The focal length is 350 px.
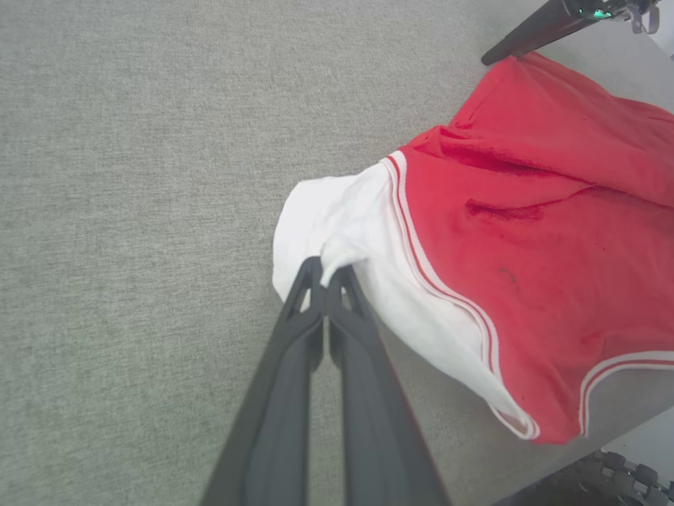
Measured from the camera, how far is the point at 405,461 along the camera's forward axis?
55 millimetres

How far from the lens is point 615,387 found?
232 millimetres

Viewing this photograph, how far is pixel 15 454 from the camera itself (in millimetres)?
131

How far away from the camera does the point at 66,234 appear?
0.159 meters

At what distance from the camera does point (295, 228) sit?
16.5 cm

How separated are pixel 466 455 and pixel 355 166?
179mm

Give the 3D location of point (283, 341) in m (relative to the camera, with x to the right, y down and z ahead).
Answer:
(-0.011, 0.019, 0.073)

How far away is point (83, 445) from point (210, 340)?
0.063 meters

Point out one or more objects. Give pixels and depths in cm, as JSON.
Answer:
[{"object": "garment", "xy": [559, 232], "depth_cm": 23.2}]

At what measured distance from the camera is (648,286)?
24.0 centimetres

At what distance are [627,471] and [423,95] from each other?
0.533m

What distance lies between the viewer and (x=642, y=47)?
1.453ft

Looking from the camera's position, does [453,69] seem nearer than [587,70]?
Yes

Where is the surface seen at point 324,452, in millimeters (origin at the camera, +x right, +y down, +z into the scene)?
(-5, 92, 161)

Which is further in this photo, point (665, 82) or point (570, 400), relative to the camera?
point (665, 82)

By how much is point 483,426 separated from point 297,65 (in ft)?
0.857

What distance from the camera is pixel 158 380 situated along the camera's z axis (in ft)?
0.496

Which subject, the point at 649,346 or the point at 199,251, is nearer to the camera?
the point at 199,251
